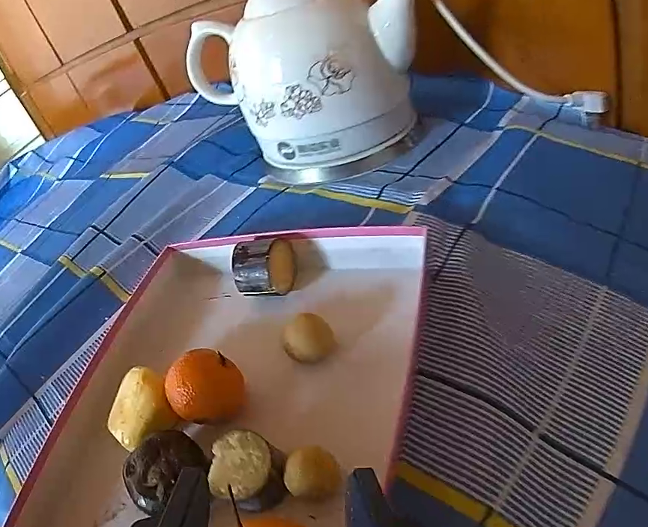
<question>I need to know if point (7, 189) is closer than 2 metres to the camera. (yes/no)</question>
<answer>yes</answer>
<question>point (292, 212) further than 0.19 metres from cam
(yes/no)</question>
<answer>yes</answer>
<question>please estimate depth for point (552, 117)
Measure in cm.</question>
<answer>39</answer>
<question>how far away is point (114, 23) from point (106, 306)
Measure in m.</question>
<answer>0.67</answer>
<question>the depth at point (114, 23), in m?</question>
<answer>0.73</answer>
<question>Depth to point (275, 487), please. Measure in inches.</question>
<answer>7</answer>
